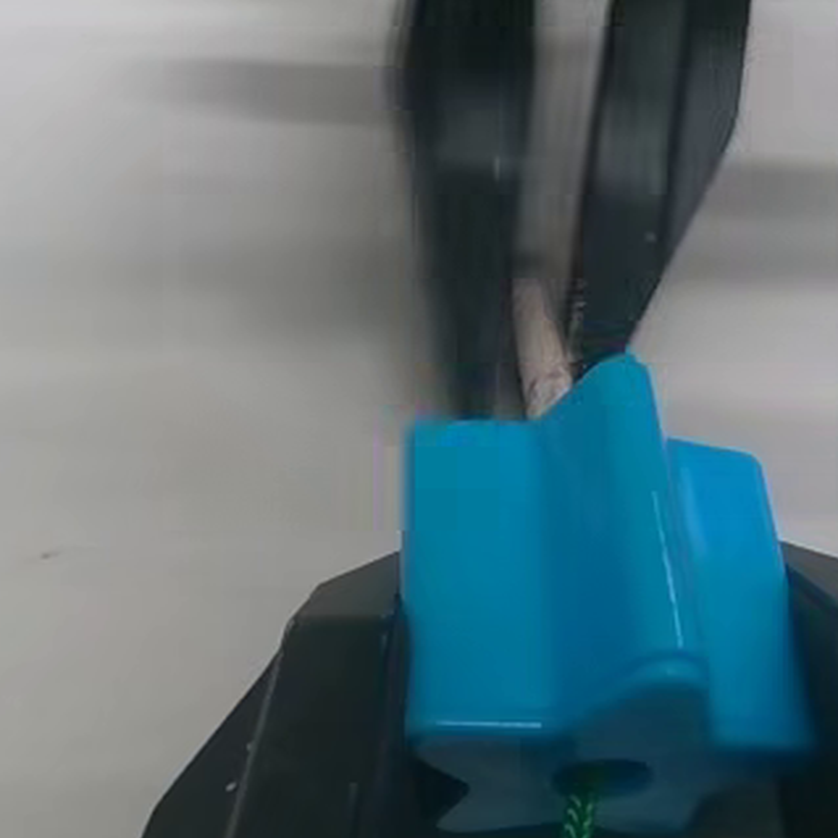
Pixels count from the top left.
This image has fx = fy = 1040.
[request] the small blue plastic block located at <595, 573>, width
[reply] 30 mm
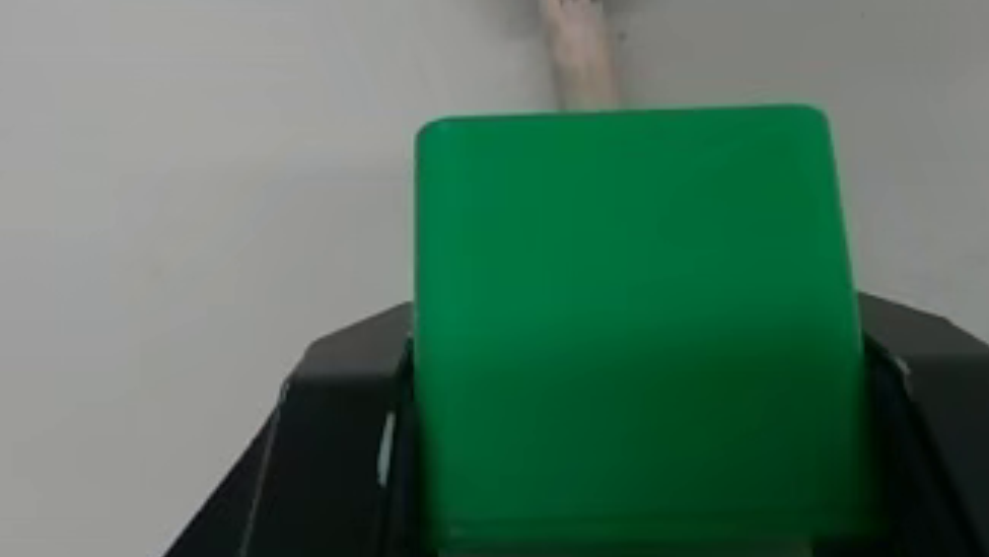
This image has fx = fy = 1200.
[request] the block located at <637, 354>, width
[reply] 27 mm
